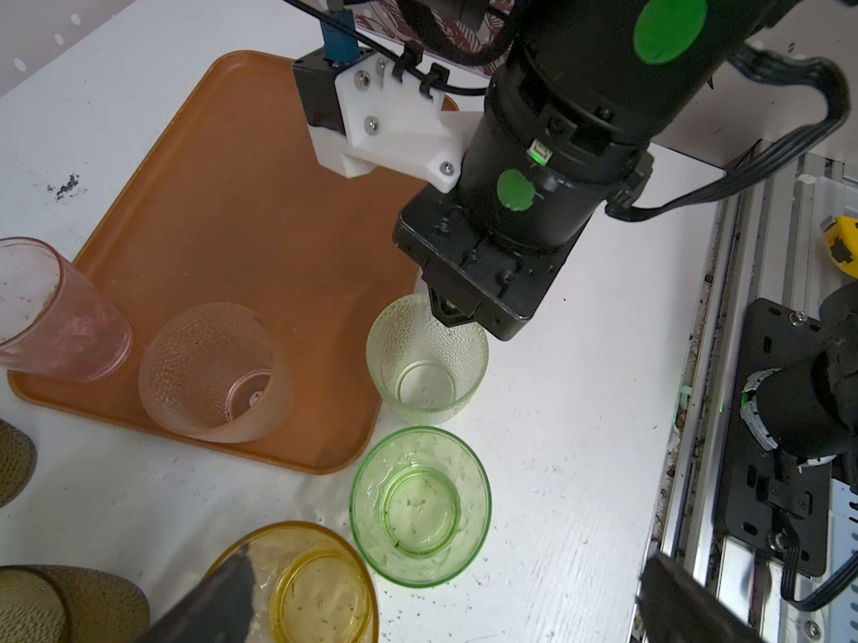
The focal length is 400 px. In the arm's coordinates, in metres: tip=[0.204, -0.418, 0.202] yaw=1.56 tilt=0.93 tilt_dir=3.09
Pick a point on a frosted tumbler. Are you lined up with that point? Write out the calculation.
Frosted tumbler: at (217, 374)
Where the gripper would land if lowered straight down: (427, 564)
Offset right in the picture ≈ -0.147 m
Offset up in the picture ≈ 0.109 m
Picture right, in the arm's axes = (cos(yaw), sin(yaw)) = (cos(1.56), sin(1.56)) = (0.011, 1.000)
Picture up, in the arm's axes = (-sin(yaw), cos(yaw)) = (-1.000, 0.011)
Move = offset right * picture right + offset up * picture up = -0.147 * (0.011, 1.000) + 0.109 * (-1.000, 0.011) = (-0.111, -0.146) m
Goal = tip + move = (0.204, -0.418) + (-0.111, -0.146) = (0.093, -0.564) m
Distance to move = sqrt((-0.111)^2 + (-0.146)^2) = 0.183 m
Lined up (within 0.02 m)? 0.183 >= 0.02, so no
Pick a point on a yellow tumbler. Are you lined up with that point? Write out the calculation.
Yellow tumbler: at (320, 602)
Where the gripper would land if lowered straight down: (427, 564)
Offset right in the picture ≈ -0.067 m
Offset up in the picture ≈ -0.020 m
Picture right, in the arm's axes = (cos(yaw), sin(yaw)) = (cos(1.56), sin(1.56)) = (0.011, 1.000)
Picture up, in the arm's axes = (-sin(yaw), cos(yaw)) = (-1.000, 0.011)
Move = offset right * picture right + offset up * picture up = -0.067 * (0.011, 1.000) + (-0.020) * (-1.000, 0.011) = (0.019, -0.067) m
Goal = tip + move = (0.204, -0.418) + (0.019, -0.067) = (0.223, -0.485) m
Distance to move = sqrt(0.019^2 + (-0.067)^2) = 0.070 m
Lined up (within 0.02 m)? 0.070 >= 0.02, so no
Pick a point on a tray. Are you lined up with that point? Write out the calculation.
Tray: at (249, 215)
Where the gripper would land if lowered straight down: (427, 564)
Offset right in the picture ≈ -0.164 m
Offset up in the picture ≈ 0.263 m
Picture right, in the arm's axes = (cos(yaw), sin(yaw)) = (cos(1.56), sin(1.56)) = (0.011, 1.000)
Picture up, in the arm's axes = (-sin(yaw), cos(yaw)) = (-1.000, 0.011)
Move = offset right * picture right + offset up * picture up = -0.164 * (0.011, 1.000) + 0.263 * (-1.000, 0.011) = (-0.265, -0.161) m
Goal = tip + move = (0.204, -0.418) + (-0.265, -0.161) = (-0.061, -0.579) m
Distance to move = sqrt((-0.265)^2 + (-0.161)^2) = 0.310 m
Lined up (within 0.02 m)? 0.310 >= 0.02, so no
